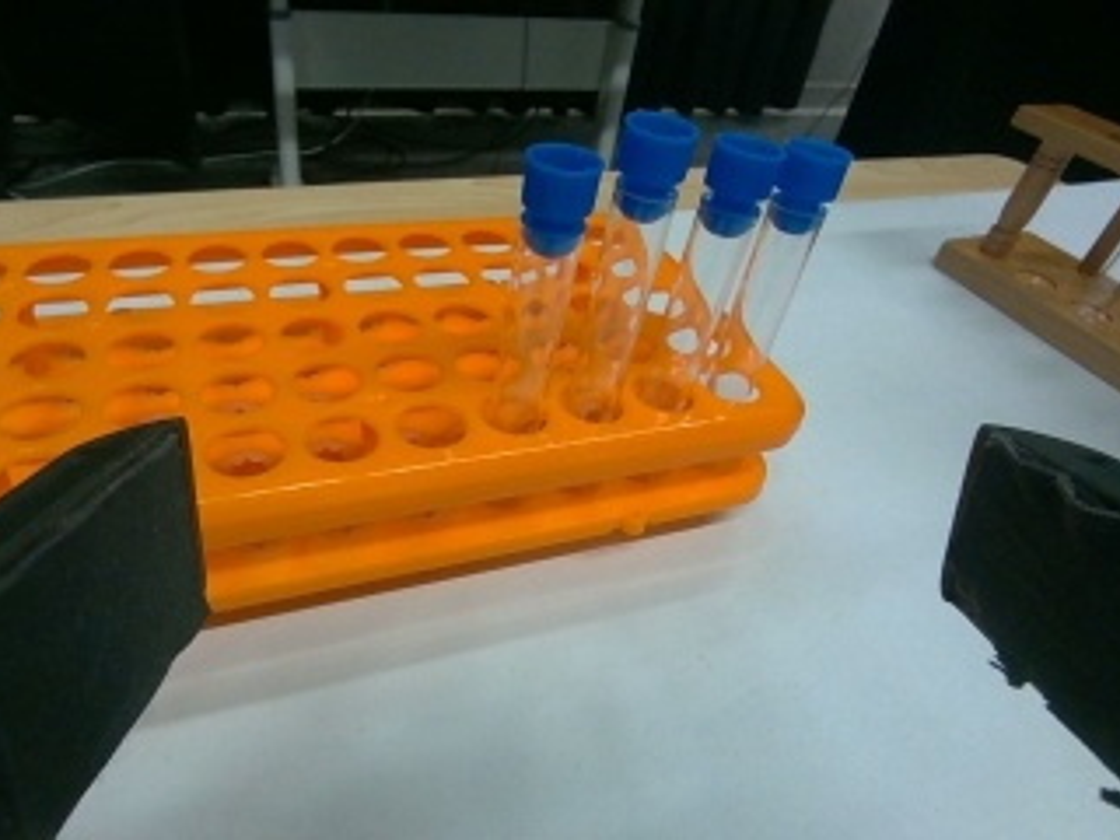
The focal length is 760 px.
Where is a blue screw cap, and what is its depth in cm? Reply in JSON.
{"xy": [656, 145], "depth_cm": 15.7}
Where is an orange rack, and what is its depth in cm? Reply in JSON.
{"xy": [302, 337], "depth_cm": 22.3}
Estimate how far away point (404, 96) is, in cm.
206.4
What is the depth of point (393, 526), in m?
0.196
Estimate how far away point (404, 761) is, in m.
0.176
